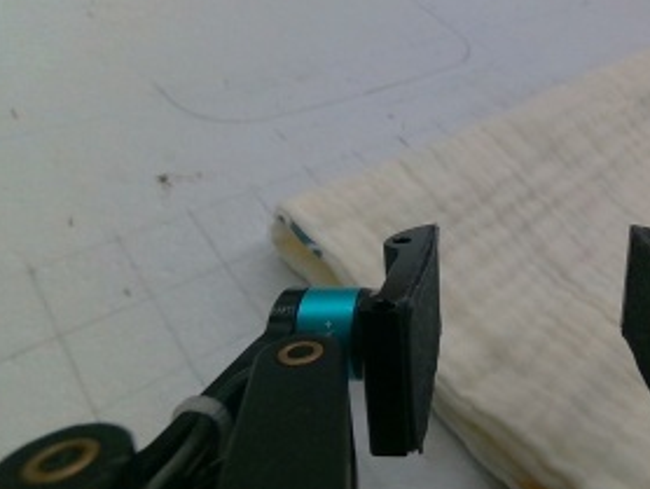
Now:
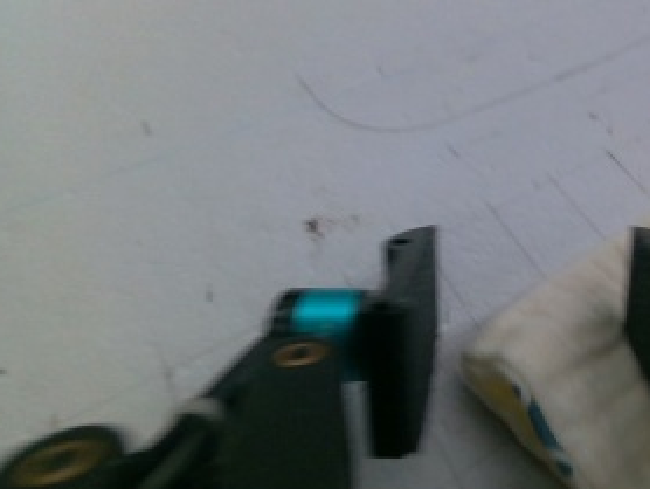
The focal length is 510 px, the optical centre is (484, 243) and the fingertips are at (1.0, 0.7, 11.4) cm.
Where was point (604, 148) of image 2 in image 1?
[397, 136]
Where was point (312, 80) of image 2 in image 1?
[167, 87]
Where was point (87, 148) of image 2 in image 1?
out of view
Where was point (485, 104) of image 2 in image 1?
[309, 106]
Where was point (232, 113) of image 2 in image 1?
[95, 106]
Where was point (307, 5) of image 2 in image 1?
[165, 37]
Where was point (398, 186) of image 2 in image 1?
[236, 155]
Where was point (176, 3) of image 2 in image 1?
[44, 28]
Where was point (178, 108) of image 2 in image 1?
[46, 101]
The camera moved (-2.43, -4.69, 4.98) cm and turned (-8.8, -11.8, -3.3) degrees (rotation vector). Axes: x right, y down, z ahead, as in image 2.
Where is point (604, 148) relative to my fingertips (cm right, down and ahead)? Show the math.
In image 1: (397, 136)
Lens distortion: small
Corrected for the turn = (397, 136) rotated by (8.8, 11.8, 3.3) degrees = (510, 51)
Shift in y = 51 − 148 = -97 px
Pixels from centre = 51 − 243 = -192 px
Depth = (focal length × move down − pixels from centre × move ahead) / shift = (510 × (-4.69) − (-192) × 4.98) / (-97) = (-2391.9 − (-956.16)) / (-97) = -1435.74 / (-97) = 14.8 cm
Right of the camera = (x − centre x) × depth / focal length = (604 − 484) × 14.8 / 510 = 3.5 cm
Down from the camera = (y − centre y) × depth / focal length = (148 − 243) × 14.8 / 510 = -2.8 cm
From the fingertips = (right, down, depth) − fingertips = (3.5, -2.8, 14.8) − (1.0, 0.7, 11.4) = (2.5, -3.5, 3.4) cm
Between the fingers? no
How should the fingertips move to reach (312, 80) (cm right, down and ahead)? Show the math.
In image 1: (167, 87)
Lens distortion: small
Corrected for the turn = (167, 87) rotated by (8.8, 11.8, 3.3) degrees = (295, 2)
Shift in y = 2 − 80 = -78 px
Pixels from centre = 2 − 243 = -241 px
Depth = (focal length × move down − pixels from centre × move ahead) / shift = (510 × (-4.69) − (-241) × 4.98) / (-78) = (-2391.9 − (-1200.18)) / (-78) = -1191.72 / (-78) = 15.3 cm
Right of the camera = (x − centre x) × depth / focal length = (312 − 484) × 15.3 / 510 = -5.2 cm
Down from the camera = (y − centre y) × depth / focal length = (80 − 243) × 15.3 / 510 = -4.9 cm
From the fingertips = (right, down, depth) − fingertips = (-5.2, -4.9, 15.3) − (1.0, 0.7, 11.4) = (-6.2, -5.6, 3.9) cm
Between the fingers? no
